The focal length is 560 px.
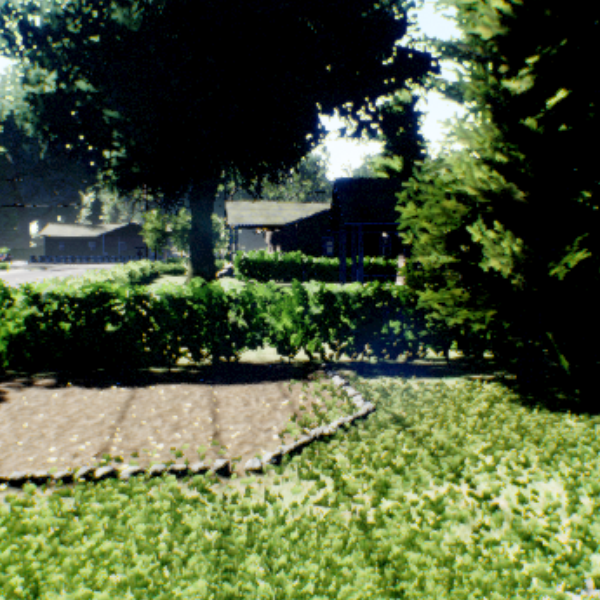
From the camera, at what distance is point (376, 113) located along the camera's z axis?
1402 inches

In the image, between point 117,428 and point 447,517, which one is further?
point 117,428

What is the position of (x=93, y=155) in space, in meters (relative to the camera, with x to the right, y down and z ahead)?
(-9.95, -6.92, 26.31)

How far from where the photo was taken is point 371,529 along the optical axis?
16.9 ft

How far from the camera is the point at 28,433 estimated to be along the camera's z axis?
7736mm

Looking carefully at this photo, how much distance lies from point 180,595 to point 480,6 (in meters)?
9.62

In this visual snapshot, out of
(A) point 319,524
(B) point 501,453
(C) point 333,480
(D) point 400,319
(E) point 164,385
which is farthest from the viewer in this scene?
(D) point 400,319

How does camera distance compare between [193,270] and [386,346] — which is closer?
[386,346]

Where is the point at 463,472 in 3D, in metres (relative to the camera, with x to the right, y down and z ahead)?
(1.91, 2.02, 6.63)

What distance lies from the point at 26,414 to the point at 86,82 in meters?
24.9

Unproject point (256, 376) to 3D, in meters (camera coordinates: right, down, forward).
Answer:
(-0.89, 1.56, 11.35)

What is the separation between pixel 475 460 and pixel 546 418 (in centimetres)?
241

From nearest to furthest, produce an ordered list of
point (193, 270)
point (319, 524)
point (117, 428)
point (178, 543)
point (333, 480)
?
point (178, 543)
point (319, 524)
point (333, 480)
point (117, 428)
point (193, 270)

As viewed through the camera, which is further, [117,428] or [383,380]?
[383,380]

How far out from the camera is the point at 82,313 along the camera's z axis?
1133 centimetres

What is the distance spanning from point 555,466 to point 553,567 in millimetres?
2276

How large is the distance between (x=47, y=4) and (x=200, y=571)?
24.6 m

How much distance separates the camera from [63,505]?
18.1 feet

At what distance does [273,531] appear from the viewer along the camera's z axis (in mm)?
5139

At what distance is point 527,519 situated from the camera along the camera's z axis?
5.50 meters

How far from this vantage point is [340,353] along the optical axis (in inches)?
489

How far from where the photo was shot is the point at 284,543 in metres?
4.92

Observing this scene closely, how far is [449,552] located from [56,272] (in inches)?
2295
